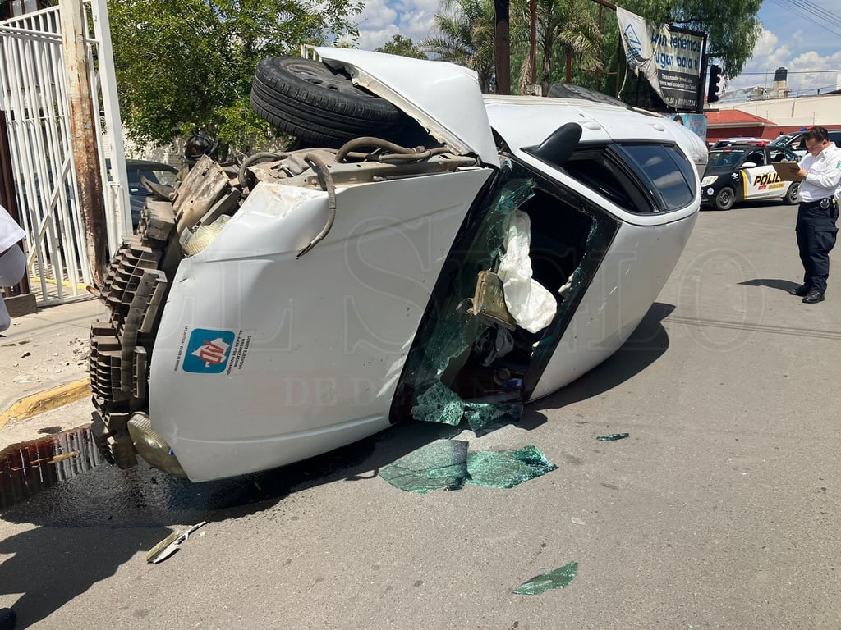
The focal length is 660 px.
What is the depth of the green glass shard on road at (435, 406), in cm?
392.0
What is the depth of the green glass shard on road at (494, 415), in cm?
415.2
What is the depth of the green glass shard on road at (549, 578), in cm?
271.7
